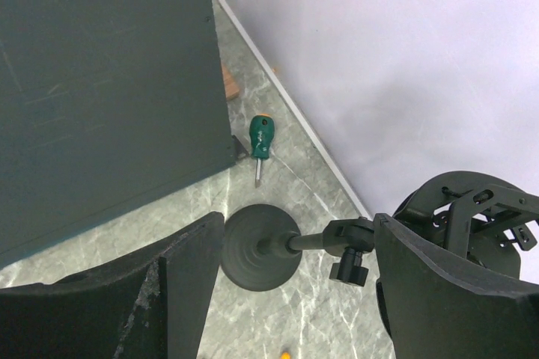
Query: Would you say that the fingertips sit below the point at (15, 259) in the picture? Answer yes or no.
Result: No.
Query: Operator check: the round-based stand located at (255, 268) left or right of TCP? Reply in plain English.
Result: Compared with the jaws, the round-based stand located at (255, 268) is off to the left.
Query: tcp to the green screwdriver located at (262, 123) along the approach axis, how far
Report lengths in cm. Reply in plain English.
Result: Along the tool axis, the green screwdriver located at (262, 123) sits beyond the tool tip by 24.8 centimetres.
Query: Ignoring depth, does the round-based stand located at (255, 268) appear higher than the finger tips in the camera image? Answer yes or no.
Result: No.
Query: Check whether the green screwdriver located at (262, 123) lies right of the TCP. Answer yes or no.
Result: no
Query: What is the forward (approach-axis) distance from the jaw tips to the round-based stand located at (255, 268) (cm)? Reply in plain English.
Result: For the fingertips to be even with the round-based stand located at (255, 268), the arm must advance 9.2 centimetres.
